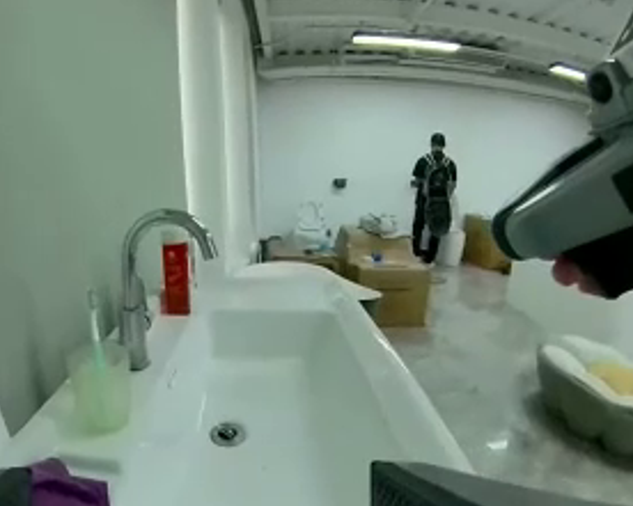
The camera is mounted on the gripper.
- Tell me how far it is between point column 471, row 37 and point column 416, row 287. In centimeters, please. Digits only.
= 339.2
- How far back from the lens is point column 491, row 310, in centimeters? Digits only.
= 320.9
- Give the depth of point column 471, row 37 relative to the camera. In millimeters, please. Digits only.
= 4016
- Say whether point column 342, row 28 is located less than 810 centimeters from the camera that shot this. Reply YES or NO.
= YES
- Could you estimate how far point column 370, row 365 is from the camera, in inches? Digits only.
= 23.2
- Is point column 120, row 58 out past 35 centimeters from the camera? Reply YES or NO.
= YES
